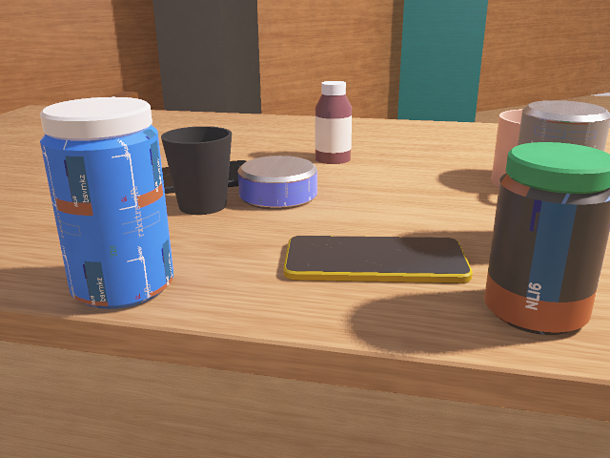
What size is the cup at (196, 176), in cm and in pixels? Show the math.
Actual size ≈ 9.6 cm
Edge pixels: (196, 126), (196, 214)
Apparent size = 214 - 126 = 88 px
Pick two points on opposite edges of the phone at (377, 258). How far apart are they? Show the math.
Actual size ≈ 14.8 cm
Edge pixels: (285, 257), (467, 260)
Apparent size = √((467 - 285)² + (260 - 257)²) = 182 px
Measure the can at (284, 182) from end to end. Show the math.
Actual size ≈ 8.2 cm
Edge pixels: (238, 182), (316, 182)
Apparent size = 316 - 238 = 78 px
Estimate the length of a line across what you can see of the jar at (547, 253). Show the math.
Actual size ≈ 12.6 cm
Edge pixels: (537, 333), (563, 143)
Apparent size = √((563 - 537)² + (333 - 143)²) = 192 px
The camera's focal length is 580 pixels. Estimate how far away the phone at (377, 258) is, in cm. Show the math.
Distance from the camera = focal length × actual size / apparent size = 580 × 14.8 / 182 = 47.2 cm
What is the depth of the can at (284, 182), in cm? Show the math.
Distance from the camera = focal length × actual size / apparent size = 580 × 8.2 / 78 = 61.0 cm
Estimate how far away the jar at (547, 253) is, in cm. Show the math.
Distance from the camera = focal length × actual size / apparent size = 580 × 12.6 / 192 = 38.1 cm
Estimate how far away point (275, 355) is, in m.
0.383
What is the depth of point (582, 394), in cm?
34.6
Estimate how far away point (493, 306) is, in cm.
39.8
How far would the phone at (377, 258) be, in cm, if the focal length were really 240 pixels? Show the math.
Distance from the camera = focal length × actual size / apparent size = 240 × 14.8 / 182 = 19.5 cm
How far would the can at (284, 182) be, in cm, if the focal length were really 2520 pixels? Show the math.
Distance from the camera = focal length × actual size / apparent size = 2520 × 8.2 / 78 = 264.9 cm
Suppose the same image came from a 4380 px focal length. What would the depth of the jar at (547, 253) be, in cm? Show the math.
Distance from the camera = focal length × actual size / apparent size = 4380 × 12.6 / 192 = 287.4 cm
